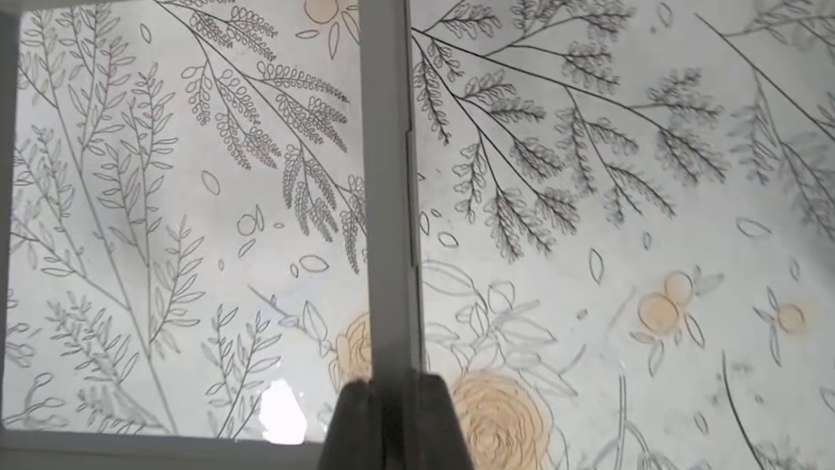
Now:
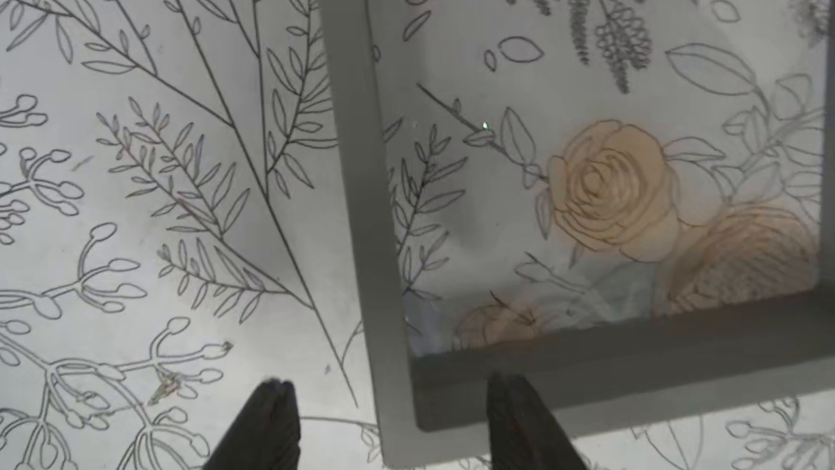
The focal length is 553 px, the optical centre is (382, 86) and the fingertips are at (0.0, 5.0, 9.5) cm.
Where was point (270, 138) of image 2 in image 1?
[153, 319]
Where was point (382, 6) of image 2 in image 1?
[225, 235]
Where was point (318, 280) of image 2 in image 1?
[180, 416]
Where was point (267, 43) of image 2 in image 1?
[153, 258]
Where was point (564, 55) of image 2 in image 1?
[342, 267]
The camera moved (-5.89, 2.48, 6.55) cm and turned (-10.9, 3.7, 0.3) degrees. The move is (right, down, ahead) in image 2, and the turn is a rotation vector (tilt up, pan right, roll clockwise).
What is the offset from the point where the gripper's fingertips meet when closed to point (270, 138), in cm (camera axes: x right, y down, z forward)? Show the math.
Same point in image 1: (153, 319)
Lens distortion: small
Without the rotation = (153, 319) rotated by (10.9, -3.7, -0.3) degrees = (126, 209)
Shift in x = 126 - 270 = -144 px
Pixels from centre = 126 - 382 = -256 px
Depth = (focal length × move right - pixels from centre × move ahead) / shift = (553 × (-5.89) - (-256) × 6.55) / (-144) = (-3257.17 - (-1676.8)) / (-144) = -1580.37 / (-144) = 11.0 cm
Right of the camera = (x - centre x) × depth / focal length = (270 - 382) × 11.0 / 553 = -2.2 cm
Down from the camera = (y - centre y) × depth / focal length = (138 - 86) × 11.0 / 553 = 1.0 cm
Offset = (right, down, depth) - fingertips = (-2.2, 1.0, 11.0) - (0.0, 5.0, 9.5) = (-2.2, -4.0, 1.5) cm
Between the fingers? no
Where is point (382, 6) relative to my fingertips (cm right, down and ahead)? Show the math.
Same point in image 1: (225, 235)
Lens distortion: small
Without the rotation = (225, 235) rotated by (10.9, -3.7, -0.3) degrees = (192, 129)
Shift in x = 192 - 382 = -190 px
Pixels from centre = 192 - 382 = -190 px
Depth = (focal length × move right - pixels from centre × move ahead) / shift = (553 × (-5.89) - (-190) × 6.55) / (-190) = (-3257.17 - (-1244.5)) / (-190) = -2012.67 / (-190) = 10.6 cm
Right of the camera = (x - centre x) × depth / focal length = (382 - 382) × 10.6 / 553 = 0.0 cm
Down from the camera = (y - centre y) × depth / focal length = (6 - 86) × 10.6 / 553 = -1.5 cm
Offset = (right, down, depth) - fingertips = (0.0, -1.5, 10.6) - (0.0, 5.0, 9.5) = (0.0, -6.5, 1.1) cm
Between the fingers? no
